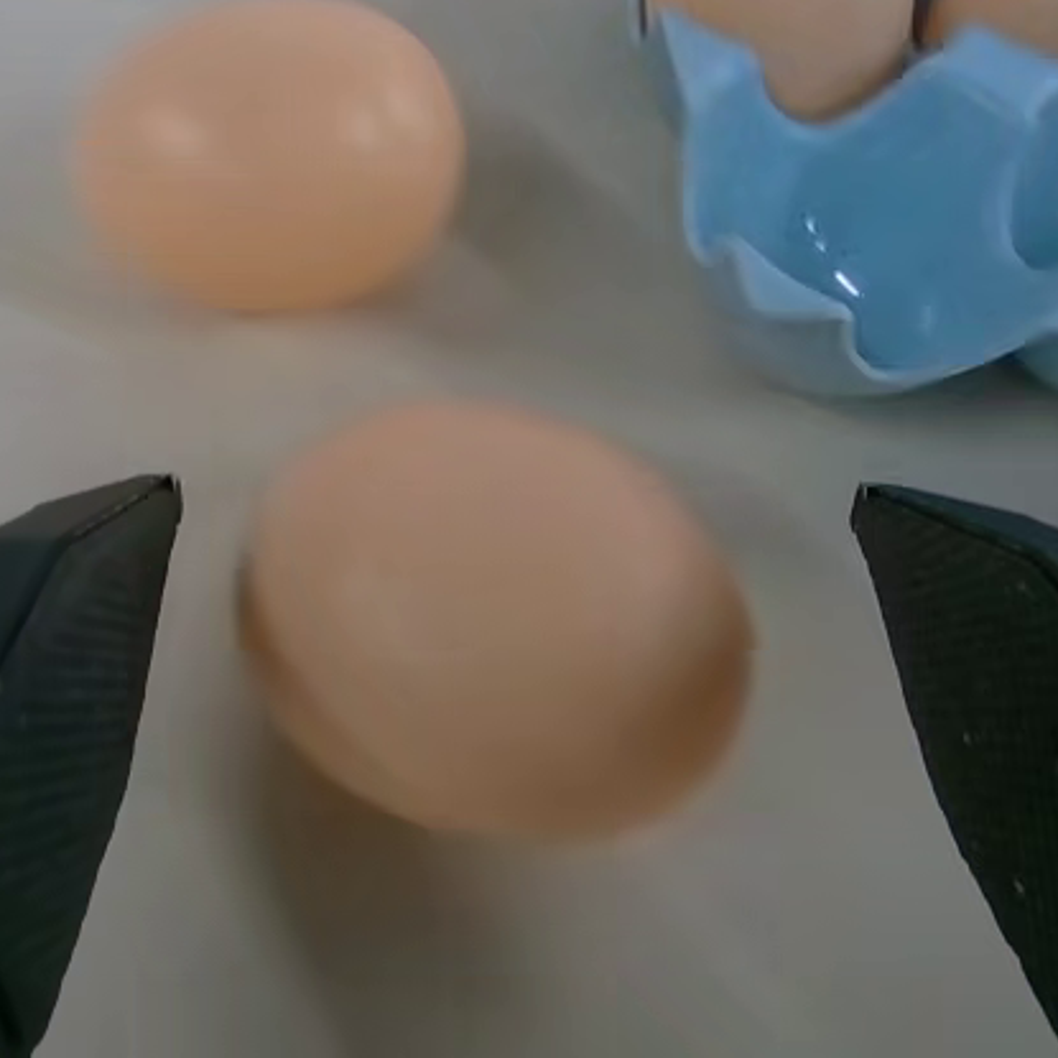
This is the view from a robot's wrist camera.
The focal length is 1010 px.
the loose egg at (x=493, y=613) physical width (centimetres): 4.6
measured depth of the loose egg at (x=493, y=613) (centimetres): 8.0
